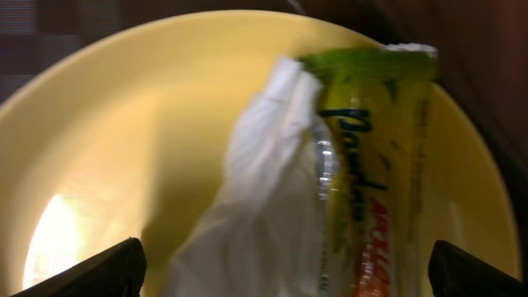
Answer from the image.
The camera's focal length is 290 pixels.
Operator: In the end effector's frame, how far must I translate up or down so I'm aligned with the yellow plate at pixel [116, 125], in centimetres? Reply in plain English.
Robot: It's 4.3 centimeters up in the gripper's frame.
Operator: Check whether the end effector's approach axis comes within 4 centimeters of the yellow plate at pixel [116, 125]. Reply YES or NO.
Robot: NO
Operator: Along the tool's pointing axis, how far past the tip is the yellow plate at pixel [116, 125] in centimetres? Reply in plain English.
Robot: I'd say 1.4 centimeters.
